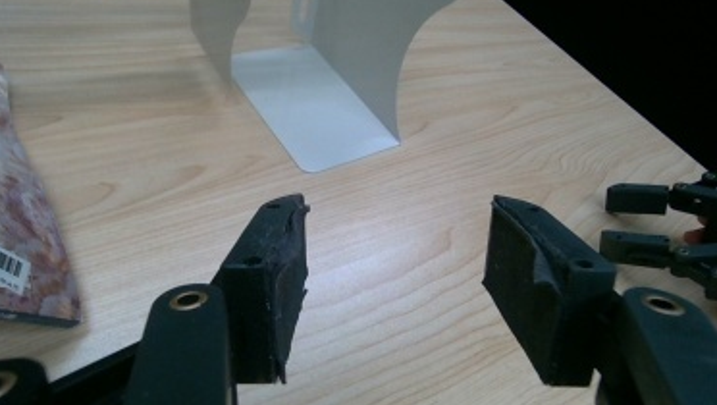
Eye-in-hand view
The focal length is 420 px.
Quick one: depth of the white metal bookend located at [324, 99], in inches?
Roughly 13.0 inches

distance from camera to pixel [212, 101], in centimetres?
Roughly 29.8 centimetres

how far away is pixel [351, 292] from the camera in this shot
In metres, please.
Roughly 0.231 metres

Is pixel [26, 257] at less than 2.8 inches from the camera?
No

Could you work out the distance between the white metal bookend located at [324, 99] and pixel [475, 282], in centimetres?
Roughly 17.9 centimetres

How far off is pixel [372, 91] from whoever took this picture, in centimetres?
Roughly 32.7 centimetres

